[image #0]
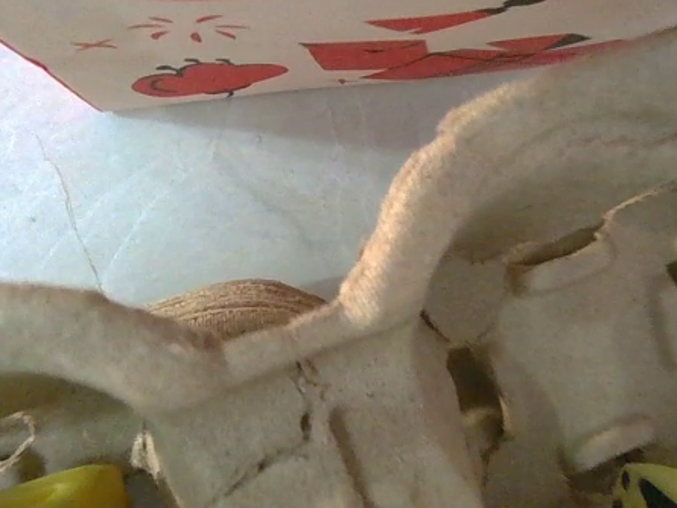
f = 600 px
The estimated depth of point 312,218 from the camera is 18.6 centimeters.
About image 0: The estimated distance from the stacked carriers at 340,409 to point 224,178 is 12.6 centimeters.
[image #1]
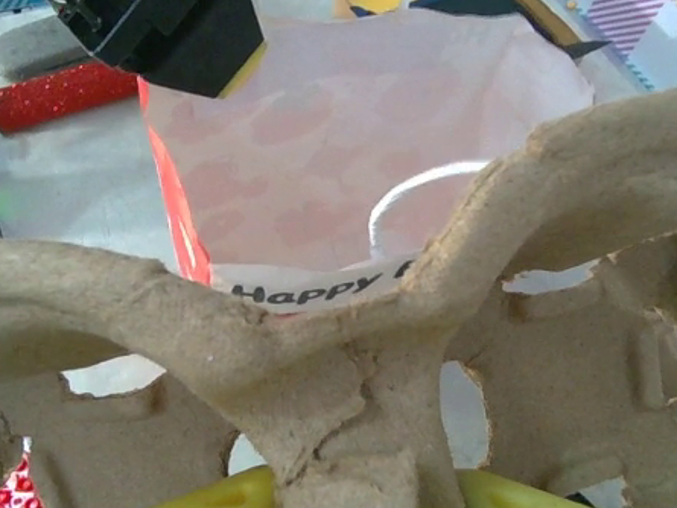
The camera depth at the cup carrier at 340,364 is 6.8 centimeters.
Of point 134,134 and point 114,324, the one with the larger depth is point 134,134.
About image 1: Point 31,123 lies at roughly 59.0 centimeters from the camera.
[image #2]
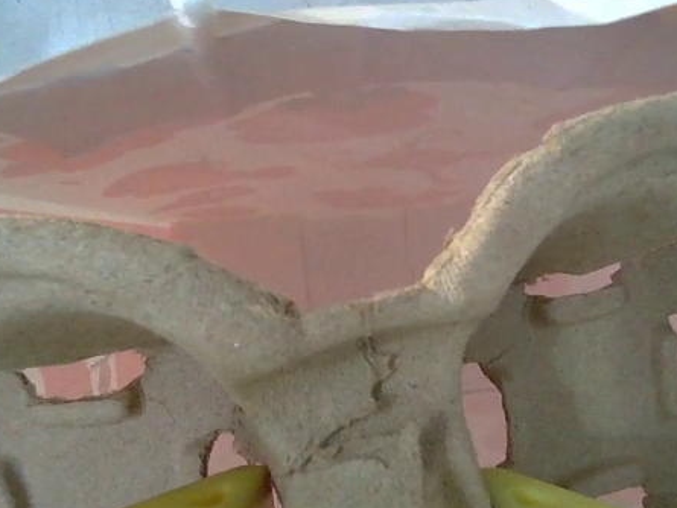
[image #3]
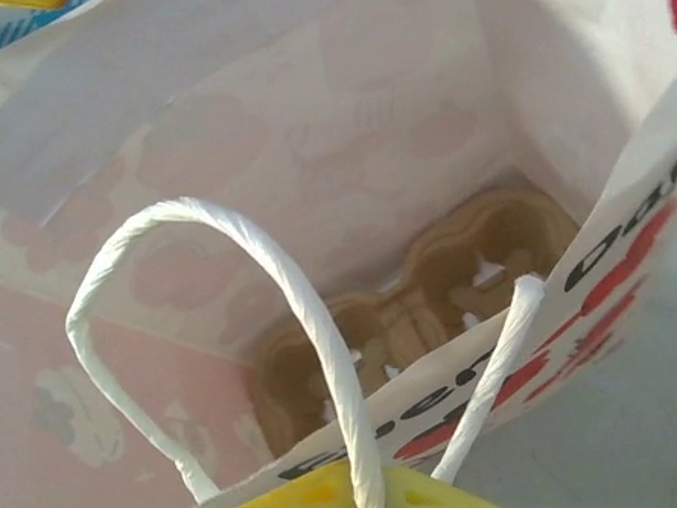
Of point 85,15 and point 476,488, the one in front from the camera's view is point 85,15.
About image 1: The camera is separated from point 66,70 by 59.2 centimeters.
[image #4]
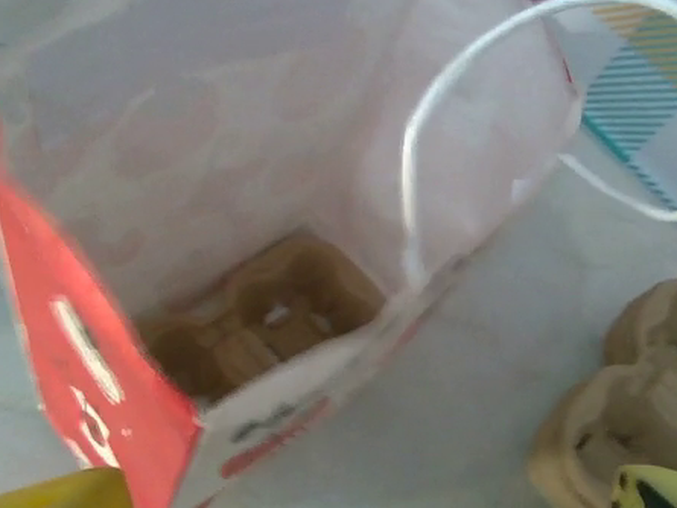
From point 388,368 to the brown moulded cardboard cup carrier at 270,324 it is 9.7 centimeters.
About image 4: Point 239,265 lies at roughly 39.5 centimeters from the camera.
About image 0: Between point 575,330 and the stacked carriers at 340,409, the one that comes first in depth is the stacked carriers at 340,409.
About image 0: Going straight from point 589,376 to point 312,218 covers 9.9 centimeters.
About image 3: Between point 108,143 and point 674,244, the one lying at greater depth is point 674,244.
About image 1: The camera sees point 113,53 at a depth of 22.2 centimeters.
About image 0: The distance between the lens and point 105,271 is 17.8 centimeters.
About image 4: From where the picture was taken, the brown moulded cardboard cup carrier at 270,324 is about 41.5 centimeters away.
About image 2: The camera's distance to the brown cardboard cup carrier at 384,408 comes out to 6.6 centimeters.
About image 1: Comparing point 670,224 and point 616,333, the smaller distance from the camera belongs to point 670,224.
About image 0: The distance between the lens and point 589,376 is 11.2 centimeters.
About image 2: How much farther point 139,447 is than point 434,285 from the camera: 3.0 centimeters.
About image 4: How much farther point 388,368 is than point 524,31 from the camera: 16.7 centimeters.
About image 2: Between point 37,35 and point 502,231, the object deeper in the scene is point 37,35.
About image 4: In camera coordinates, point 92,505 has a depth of 8.2 centimeters.
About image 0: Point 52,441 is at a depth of 9.6 centimeters.
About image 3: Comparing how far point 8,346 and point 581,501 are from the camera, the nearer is point 8,346.
